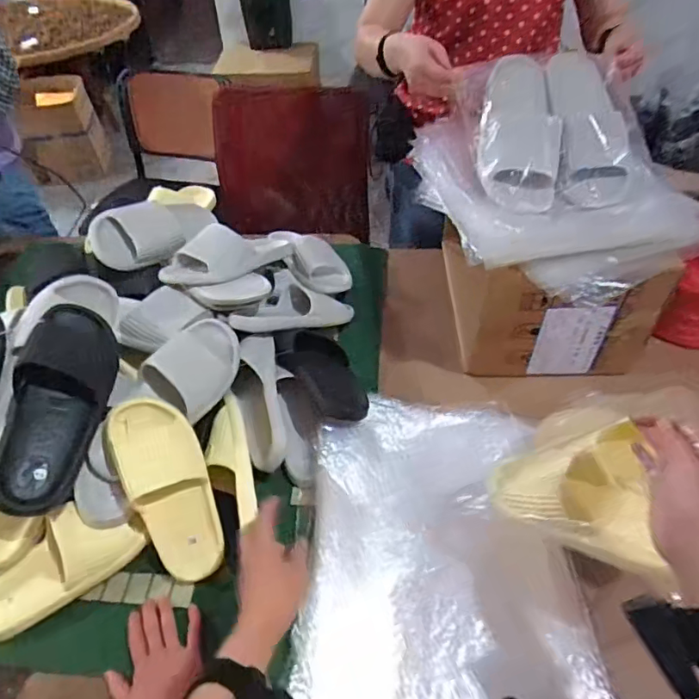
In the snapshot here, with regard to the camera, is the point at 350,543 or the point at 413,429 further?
the point at 413,429

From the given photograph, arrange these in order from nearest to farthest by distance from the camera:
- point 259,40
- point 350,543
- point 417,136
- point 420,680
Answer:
point 420,680 → point 350,543 → point 417,136 → point 259,40

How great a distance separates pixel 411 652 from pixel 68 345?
561 millimetres

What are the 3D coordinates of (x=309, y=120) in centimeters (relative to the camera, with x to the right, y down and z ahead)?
(-10.4, -59.4, 137.4)

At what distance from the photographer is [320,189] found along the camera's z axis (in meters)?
1.471

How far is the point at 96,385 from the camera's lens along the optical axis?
2.229 feet

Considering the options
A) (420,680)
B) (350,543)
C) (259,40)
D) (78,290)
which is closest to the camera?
(420,680)

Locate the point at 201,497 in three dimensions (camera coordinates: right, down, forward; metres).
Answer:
(-0.196, 0.196, 0.704)

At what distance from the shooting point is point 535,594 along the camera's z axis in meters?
0.632

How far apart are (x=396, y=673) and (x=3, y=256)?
1196 millimetres

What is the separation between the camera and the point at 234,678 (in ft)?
1.384

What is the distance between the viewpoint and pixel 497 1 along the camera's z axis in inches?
36.89

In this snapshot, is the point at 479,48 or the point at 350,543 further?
the point at 479,48

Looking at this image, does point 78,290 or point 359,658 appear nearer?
point 359,658

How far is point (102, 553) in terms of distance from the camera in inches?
26.81

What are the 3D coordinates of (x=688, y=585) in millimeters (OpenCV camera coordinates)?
(264, 184, 413)

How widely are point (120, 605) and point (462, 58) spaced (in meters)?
1.066

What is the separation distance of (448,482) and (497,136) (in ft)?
1.621

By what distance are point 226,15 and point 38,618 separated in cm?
218.9

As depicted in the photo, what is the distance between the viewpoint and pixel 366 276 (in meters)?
1.030

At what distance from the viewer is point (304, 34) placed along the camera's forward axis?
6.936ft

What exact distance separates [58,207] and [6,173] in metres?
1.190

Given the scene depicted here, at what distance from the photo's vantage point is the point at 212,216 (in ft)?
3.540
